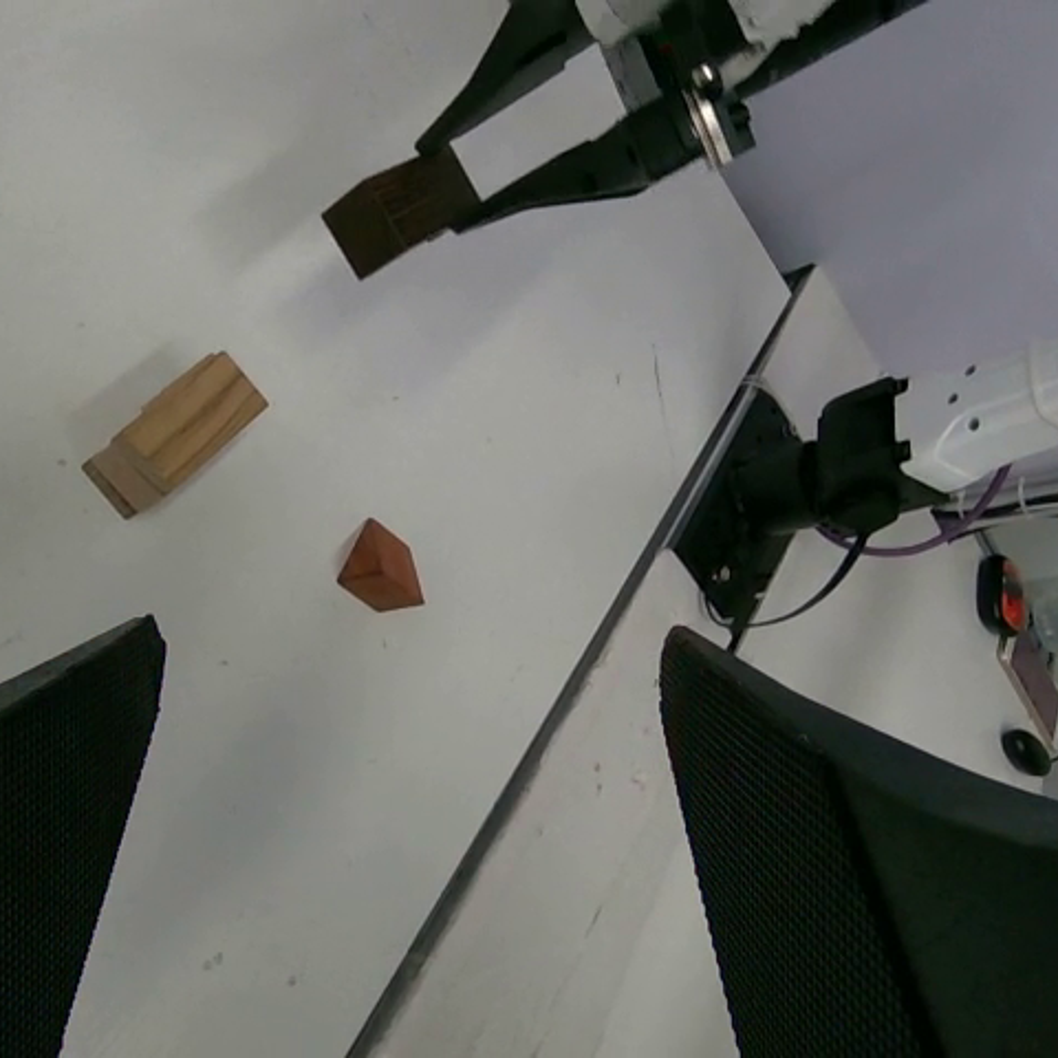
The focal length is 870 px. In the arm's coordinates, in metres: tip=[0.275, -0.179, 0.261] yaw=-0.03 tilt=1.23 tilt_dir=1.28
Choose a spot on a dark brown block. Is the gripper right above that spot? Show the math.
Dark brown block: at (406, 203)
Where the gripper would land: (60, 709)
Offset right in the image ≈ 0.070 m
Offset up in the image ≈ 0.185 m
Image right, in the arm's axes = (cos(yaw), sin(yaw)) = (cos(-0.03), sin(-0.03)) = (1.000, -0.030)
Image up, in the arm's axes = (-sin(yaw), cos(yaw)) = (0.030, 1.000)
Move = offset right · image right + offset up · image up = 0.070 · (1.000, -0.030) + 0.185 · (0.030, 1.000) = (0.076, 0.183) m
Goal = tip + move = (0.275, -0.179) + (0.076, 0.183) = (0.351, 0.004) m
Length of the move = √(0.076² + 0.183²) = 0.198 m
Lined up (within 0.02 m)? 0.198 ≥ 0.02, so no
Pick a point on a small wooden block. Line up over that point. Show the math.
Small wooden block: at (382, 578)
Where the gripper would land: (60, 709)
Offset right in the image ≈ 0.131 m
Offset up in the image ≈ 0.067 m
Image right, in the arm's axes = (cos(yaw), sin(yaw)) = (cos(-0.03), sin(-0.03)) = (1.000, -0.030)
Image up, in the arm's axes = (-sin(yaw), cos(yaw)) = (0.030, 1.000)
Move = offset right · image right + offset up · image up = 0.131 · (1.000, -0.030) + 0.067 · (0.030, 1.000) = (0.133, 0.063) m
Goal = tip + move = (0.275, -0.179) + (0.133, 0.063) = (0.408, -0.116) m
Length of the move = √(0.133² + 0.063²) = 0.147 m
Already lined up (within 0.02 m)? 0.147 ≥ 0.02, so no
